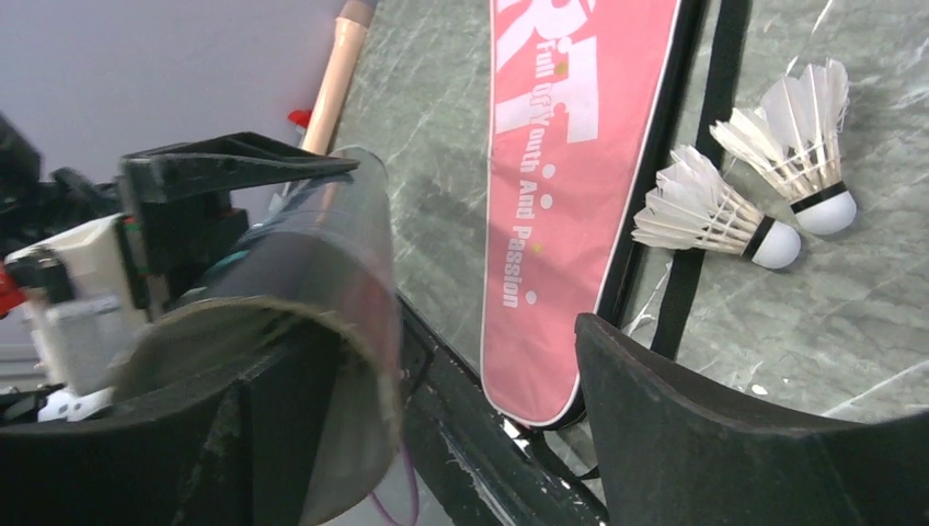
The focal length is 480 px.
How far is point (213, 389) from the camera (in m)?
0.084
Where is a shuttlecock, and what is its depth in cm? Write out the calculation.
Pixel: (695, 216)
Endpoints: (656, 188), (774, 269)
Apparent size = √((774 − 656)² + (269 − 188)²) = 143 px
Actual size ≈ 8.0 cm
Distance = focal length × actual size / apparent size = 480 × 8.0 / 143 = 26.9 cm
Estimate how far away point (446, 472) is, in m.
0.442
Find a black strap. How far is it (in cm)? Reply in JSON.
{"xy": [733, 27], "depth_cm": 30.7}
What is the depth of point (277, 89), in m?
0.637
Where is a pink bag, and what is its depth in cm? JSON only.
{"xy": [582, 52], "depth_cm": 37.3}
